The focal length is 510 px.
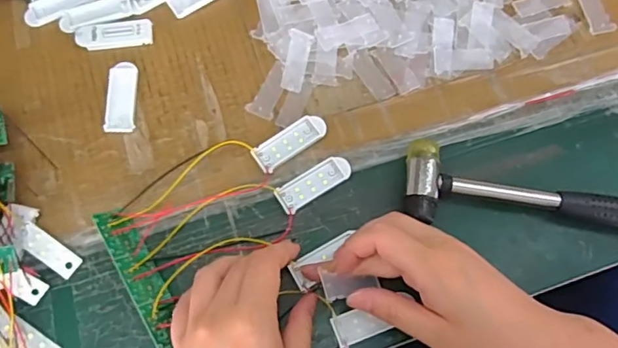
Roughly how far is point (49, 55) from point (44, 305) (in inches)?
7.52

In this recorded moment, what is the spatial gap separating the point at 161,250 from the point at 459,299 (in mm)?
199

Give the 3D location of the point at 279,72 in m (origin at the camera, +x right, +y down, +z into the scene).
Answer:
(-0.023, -0.079, 0.402)

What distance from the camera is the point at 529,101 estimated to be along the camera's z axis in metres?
0.407

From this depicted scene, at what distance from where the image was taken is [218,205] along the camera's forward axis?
0.368 m

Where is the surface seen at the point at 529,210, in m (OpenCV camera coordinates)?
(0.161, 0.027, 0.376)

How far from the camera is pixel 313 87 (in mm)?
402

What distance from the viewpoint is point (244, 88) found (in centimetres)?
40.1

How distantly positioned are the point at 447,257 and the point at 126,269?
20.2 cm

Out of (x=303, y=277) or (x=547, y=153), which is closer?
(x=303, y=277)

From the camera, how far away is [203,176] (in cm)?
37.4

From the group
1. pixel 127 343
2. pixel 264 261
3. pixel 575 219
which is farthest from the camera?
pixel 575 219

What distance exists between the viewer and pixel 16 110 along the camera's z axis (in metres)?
0.382

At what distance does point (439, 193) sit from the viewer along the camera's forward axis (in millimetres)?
360

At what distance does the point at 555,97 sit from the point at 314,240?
22.5 centimetres

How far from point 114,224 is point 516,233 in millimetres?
282

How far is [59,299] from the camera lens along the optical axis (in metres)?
0.344

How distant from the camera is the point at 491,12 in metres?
0.416

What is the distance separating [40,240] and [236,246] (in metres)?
0.132

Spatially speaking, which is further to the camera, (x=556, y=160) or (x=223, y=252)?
(x=556, y=160)

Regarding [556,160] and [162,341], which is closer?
[162,341]

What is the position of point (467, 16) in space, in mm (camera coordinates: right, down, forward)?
(128, -128, 417)

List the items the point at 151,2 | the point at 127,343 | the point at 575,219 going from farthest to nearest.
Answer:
the point at 151,2, the point at 575,219, the point at 127,343
